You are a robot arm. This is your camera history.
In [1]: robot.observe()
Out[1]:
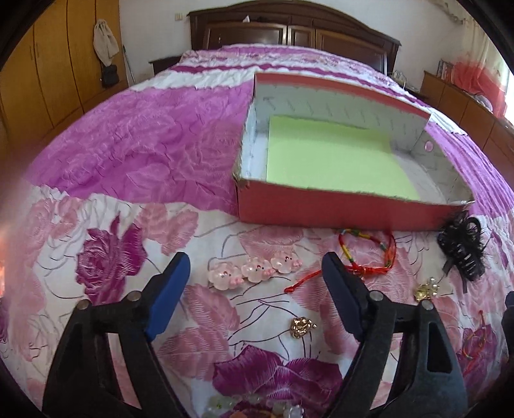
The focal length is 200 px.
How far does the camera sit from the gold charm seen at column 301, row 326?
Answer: 4.1 inches
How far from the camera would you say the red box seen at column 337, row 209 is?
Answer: 5.3 inches
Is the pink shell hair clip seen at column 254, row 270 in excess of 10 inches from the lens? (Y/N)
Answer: N
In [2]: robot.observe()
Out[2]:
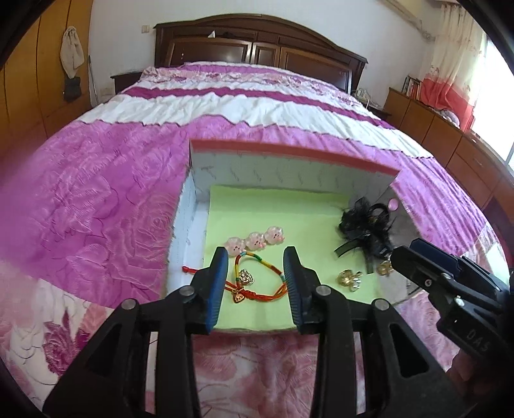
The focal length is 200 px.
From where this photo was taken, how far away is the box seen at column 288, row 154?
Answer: 8.0 inches
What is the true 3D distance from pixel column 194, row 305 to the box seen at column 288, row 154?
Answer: 6.8 inches
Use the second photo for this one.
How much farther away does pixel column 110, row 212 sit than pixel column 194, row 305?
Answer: 4.9 inches
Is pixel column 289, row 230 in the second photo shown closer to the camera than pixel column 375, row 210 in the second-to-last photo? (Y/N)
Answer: N
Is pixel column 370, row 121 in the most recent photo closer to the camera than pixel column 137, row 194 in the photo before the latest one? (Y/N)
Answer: N
